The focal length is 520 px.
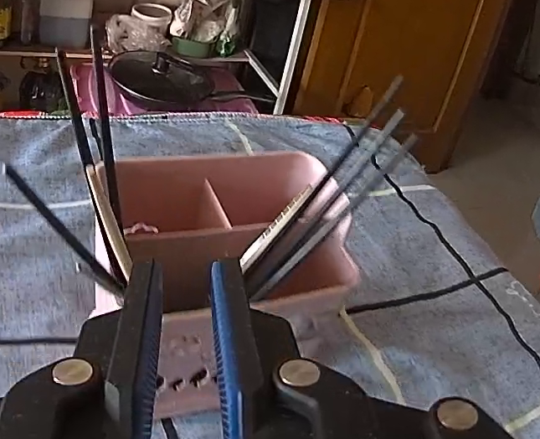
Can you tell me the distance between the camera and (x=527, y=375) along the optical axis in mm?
415

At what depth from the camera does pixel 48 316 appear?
351 mm

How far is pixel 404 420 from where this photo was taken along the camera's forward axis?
0.258 ft

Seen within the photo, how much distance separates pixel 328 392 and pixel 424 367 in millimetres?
355

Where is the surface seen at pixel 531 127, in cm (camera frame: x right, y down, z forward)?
(169.7, -51.6, 297.5)

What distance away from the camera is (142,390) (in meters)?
0.084

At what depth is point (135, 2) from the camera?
5.020ft

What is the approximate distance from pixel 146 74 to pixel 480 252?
1.083m

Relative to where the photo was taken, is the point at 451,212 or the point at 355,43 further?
the point at 355,43

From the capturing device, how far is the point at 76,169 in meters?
0.485

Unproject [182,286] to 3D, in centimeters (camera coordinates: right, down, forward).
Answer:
(-5.1, 4.1, 30.2)

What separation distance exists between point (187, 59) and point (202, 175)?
4.303 ft

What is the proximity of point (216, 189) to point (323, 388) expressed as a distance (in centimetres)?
26.0

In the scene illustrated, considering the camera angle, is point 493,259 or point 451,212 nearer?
point 493,259

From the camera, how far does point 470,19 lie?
1674 mm

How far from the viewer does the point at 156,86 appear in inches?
52.54

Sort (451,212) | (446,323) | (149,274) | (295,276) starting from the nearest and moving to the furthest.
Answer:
(149,274)
(295,276)
(446,323)
(451,212)
